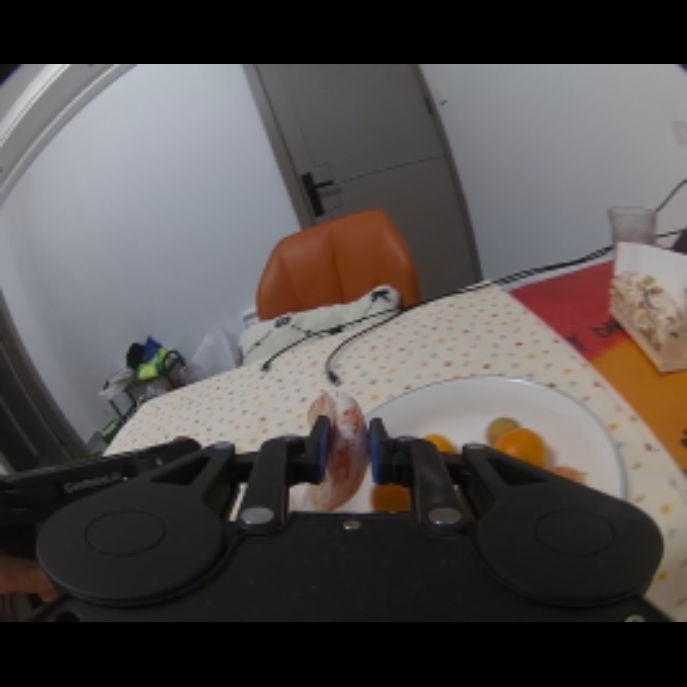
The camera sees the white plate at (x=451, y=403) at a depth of 25 cm.
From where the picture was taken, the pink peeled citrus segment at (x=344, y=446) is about 12 cm away.
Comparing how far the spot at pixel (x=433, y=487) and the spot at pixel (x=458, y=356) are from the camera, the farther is the spot at pixel (x=458, y=356).
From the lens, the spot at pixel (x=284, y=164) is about 142 cm away.
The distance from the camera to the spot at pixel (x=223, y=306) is 173 cm.
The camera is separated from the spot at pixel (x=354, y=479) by 12 cm.
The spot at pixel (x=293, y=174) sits 145 cm from the camera.
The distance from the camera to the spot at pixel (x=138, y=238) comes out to 151 cm.
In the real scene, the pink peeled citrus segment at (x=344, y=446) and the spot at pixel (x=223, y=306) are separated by 179 cm, point to point.
